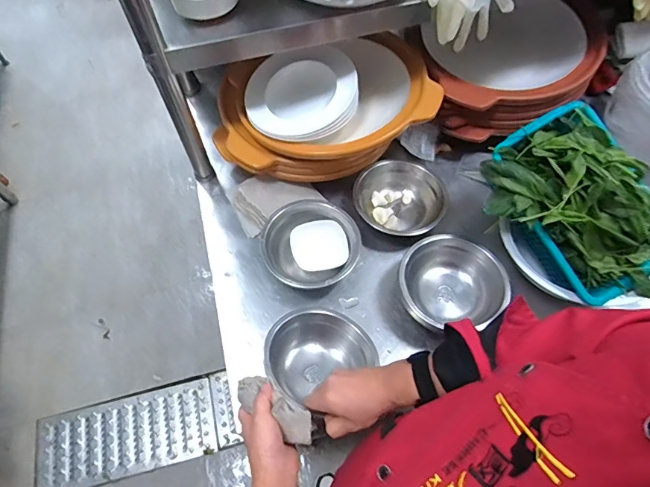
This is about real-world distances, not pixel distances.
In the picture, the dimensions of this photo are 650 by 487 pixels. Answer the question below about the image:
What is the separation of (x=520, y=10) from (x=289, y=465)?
3.089 ft

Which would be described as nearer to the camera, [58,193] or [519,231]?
[519,231]

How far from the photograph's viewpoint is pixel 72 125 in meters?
2.11

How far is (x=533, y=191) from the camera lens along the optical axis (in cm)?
66.0

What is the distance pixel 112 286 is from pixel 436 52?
1468 millimetres

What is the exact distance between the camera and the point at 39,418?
4.697ft

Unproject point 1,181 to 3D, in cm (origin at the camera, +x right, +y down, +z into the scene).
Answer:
(-145.0, -27.9, 185.7)

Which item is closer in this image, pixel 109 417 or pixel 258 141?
pixel 258 141

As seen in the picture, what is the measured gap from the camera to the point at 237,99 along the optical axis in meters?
0.84

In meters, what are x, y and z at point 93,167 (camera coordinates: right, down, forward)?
(-1.120, -0.369, 2.017)

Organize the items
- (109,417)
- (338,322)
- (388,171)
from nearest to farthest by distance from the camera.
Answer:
1. (338,322)
2. (388,171)
3. (109,417)

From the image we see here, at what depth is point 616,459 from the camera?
0.22m

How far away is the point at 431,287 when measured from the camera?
752mm

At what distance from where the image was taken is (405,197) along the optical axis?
0.87m

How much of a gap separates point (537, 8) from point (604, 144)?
15.61 inches

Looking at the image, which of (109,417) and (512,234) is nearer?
(512,234)

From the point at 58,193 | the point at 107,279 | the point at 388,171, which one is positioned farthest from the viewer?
the point at 58,193

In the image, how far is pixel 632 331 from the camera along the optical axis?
0.37m

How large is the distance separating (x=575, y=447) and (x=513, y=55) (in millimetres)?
870

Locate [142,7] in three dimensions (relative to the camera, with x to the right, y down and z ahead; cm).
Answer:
(-24.9, -31.9, 56.8)

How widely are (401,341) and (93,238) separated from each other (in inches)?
61.92

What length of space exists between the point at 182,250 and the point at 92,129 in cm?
93.0

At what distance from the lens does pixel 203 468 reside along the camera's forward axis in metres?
1.37
